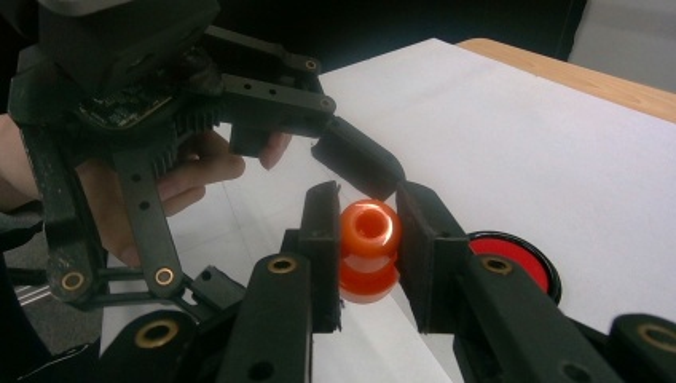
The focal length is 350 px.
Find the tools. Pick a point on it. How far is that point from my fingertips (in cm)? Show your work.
Where the fingertips would meet: pixel (364, 211), depth ≈ 11.2 cm
Tools: pixel (367, 240), depth ≈ 9.2 cm
Ahead = object depth − fingertip depth = 9.2 − 11.2 = -2.0 cm
Right of the fingertips ≈ -0.1 cm
Down from the fingertips ≈ 0.6 cm
Straight-line distance = √(ahead² + right² + down²) = √((-2.0)² + (-0.1)² + 0.6²) = 2.1 cm
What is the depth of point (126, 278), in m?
0.10
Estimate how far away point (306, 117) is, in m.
0.14
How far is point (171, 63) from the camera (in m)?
0.12
